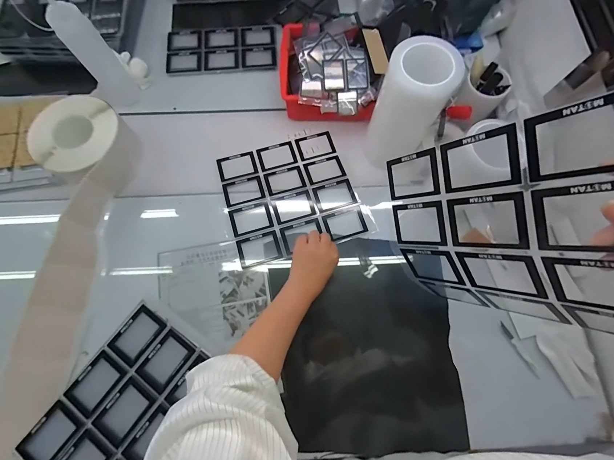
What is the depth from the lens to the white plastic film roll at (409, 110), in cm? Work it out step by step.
Edges: (427, 35), (383, 169)
Real size across the view ~ 26.8 cm
Size in the image = sqrt((427 - 383)**2 + (169 - 35)**2) = 141 px
Focal length ~ 290 px
Distance = focal length * real size / size in the image = 290 * 26.8 / 141 = 55.1 cm
